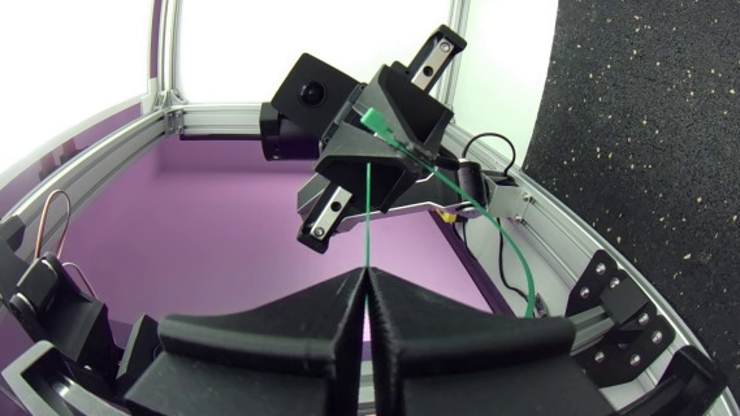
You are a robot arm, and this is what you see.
**Question:** How far apart, point to point, are the spot at (399, 148) and the spot at (364, 29)? (Unit: millimetres) A rough figure will do. Digits only.
**Answer:** 698

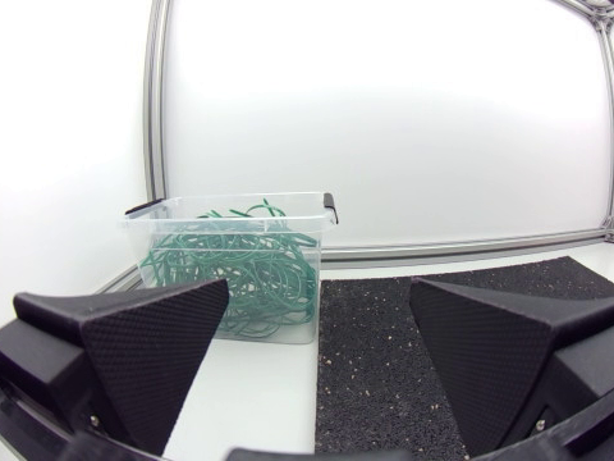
**Question:** How far apart, point to point, are the spot at (381, 218) and the spot at (145, 256)? (Unit: millimetres) A rough figure will do. Digits only.
**Answer:** 480

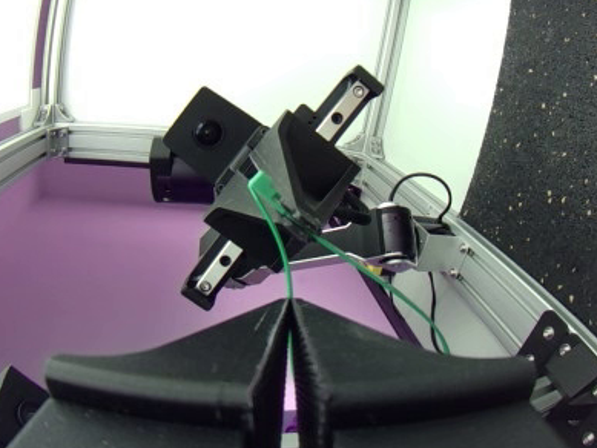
**Question:** How far apart, point to point, are the spot at (402, 191) and the spot at (155, 161)? (Unit: millimetres) A rough figure will do. Digits only.
**Answer:** 489

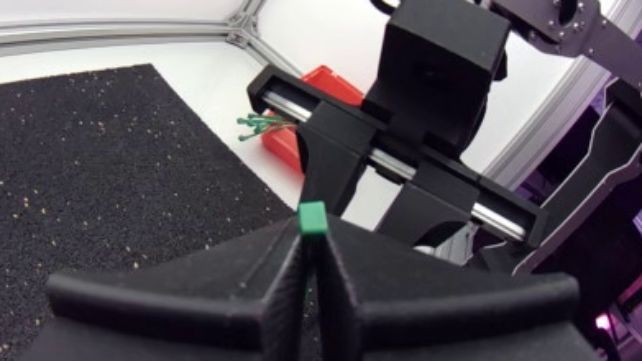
**Question:** How far apart, point to point, are the spot at (324, 146) and the spot at (365, 86)? (Unit: millimetres) A rough figure will do. Digits only.
**Answer:** 723

